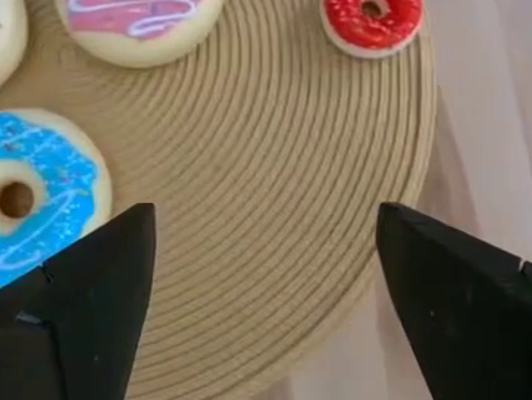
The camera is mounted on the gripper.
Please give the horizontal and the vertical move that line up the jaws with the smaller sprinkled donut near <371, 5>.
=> Right 5.6 cm and up 3.9 cm.
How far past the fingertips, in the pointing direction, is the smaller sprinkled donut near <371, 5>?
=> 14.4 cm.
